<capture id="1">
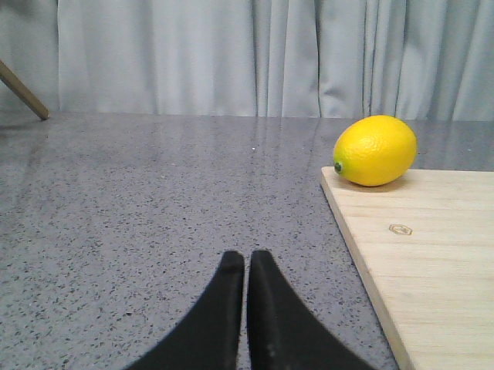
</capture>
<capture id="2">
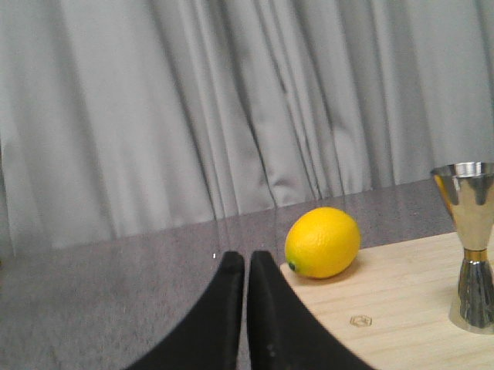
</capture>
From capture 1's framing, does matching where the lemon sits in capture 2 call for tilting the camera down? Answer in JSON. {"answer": "no"}
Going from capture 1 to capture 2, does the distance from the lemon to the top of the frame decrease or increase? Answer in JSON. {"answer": "increase"}
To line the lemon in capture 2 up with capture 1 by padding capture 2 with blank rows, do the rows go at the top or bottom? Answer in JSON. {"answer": "bottom"}
